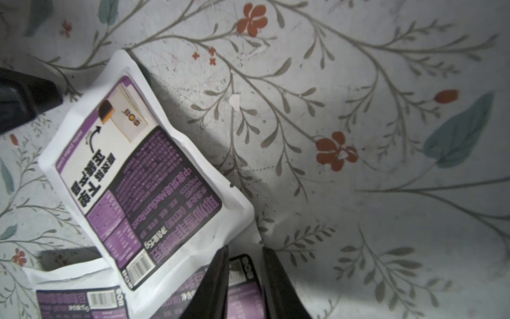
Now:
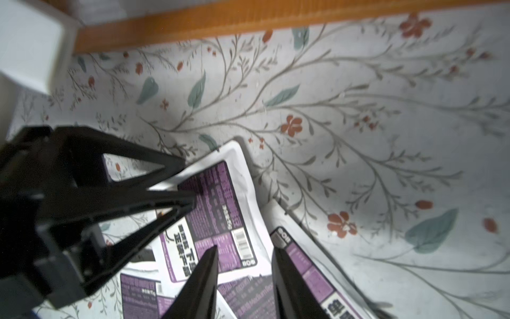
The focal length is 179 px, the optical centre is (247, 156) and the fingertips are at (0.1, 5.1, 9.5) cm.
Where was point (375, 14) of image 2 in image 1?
out of view
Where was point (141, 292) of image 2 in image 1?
[68, 310]
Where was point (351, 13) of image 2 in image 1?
out of view
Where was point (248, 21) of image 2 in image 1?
out of view
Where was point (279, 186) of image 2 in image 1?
[244, 115]
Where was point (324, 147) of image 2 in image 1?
[302, 42]
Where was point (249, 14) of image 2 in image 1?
out of view
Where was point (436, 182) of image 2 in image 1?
[462, 59]
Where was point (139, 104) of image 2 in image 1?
[29, 36]
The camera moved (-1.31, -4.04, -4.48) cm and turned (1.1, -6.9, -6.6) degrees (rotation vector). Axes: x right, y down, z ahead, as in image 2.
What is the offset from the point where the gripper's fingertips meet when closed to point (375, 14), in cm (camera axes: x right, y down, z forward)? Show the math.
In image 1: out of view, so can't triangulate
Depth by eye ≈ 11.0 cm
Right of the camera ≈ 7.9 cm
Down from the camera ≈ -8.2 cm
Offset = (right, down, depth) − fingertips = (7.9, -8.2, 11.0) − (0.1, 5.1, 9.5) = (7.8, -13.3, 1.5) cm
Between the fingers? no
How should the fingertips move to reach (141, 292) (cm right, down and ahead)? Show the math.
In image 1: (68, 310)
Lens distortion: small
With the camera's turn undone = (68, 310) rotated by (-1.1, 6.9, 6.6) degrees = (90, 280)
Shift in x = 90 − 141 = -51 px
Pixels from centre = 90 − 247 = -157 px
Depth = (focal length × move right − pixels from centre × move ahead) ÷ shift = (179 × (-1.31) − (-157) × (-4.48)) ÷ (-51) = (-234.49 − 703.36) ÷ (-51) = -937.85 ÷ (-51) = 18.4 cm
Right of the camera ≈ -10.9 cm
Down from the camera ≈ 13.0 cm
Offset = (right, down, depth) − fingertips = (-10.9, 13.0, 18.4) − (0.1, 5.1, 9.5) = (-11.0, 7.9, 8.9) cm
Between the fingers? no
